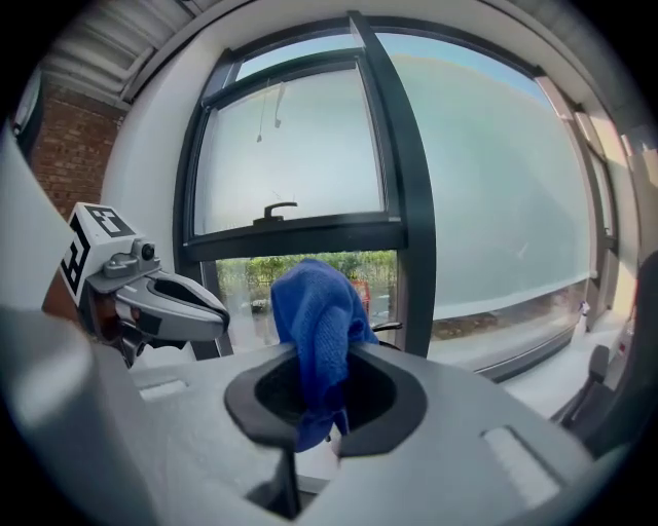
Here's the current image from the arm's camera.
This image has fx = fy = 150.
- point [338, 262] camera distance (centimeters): 55
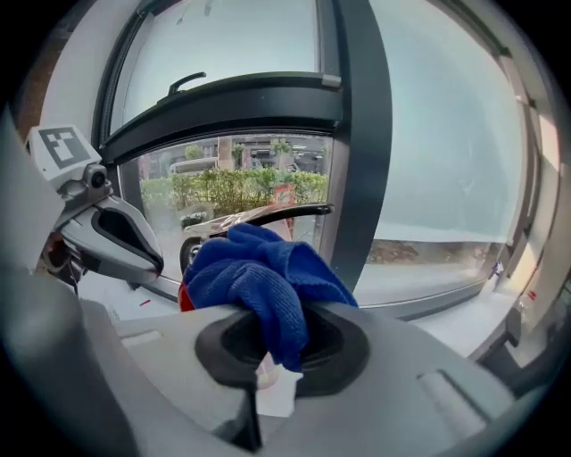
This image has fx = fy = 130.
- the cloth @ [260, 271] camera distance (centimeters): 8
